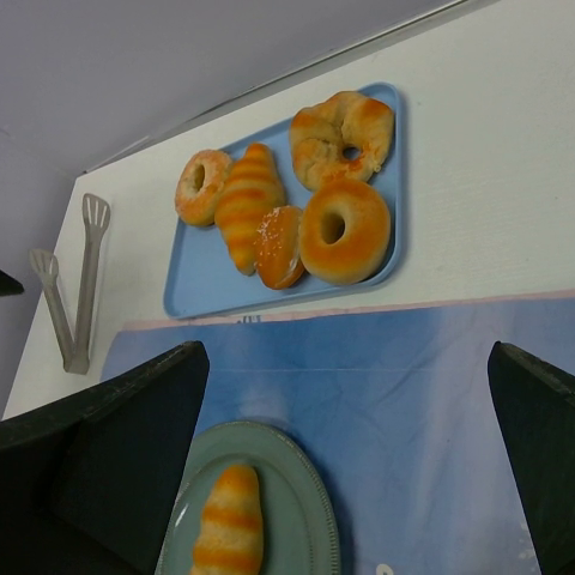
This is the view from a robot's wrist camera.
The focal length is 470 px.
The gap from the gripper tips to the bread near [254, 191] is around 36.4 cm.
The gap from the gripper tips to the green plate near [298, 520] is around 26.7 cm.
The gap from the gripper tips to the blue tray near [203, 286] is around 41.7 cm.
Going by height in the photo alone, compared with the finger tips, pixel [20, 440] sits lower.
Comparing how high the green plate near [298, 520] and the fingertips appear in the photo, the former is lower.
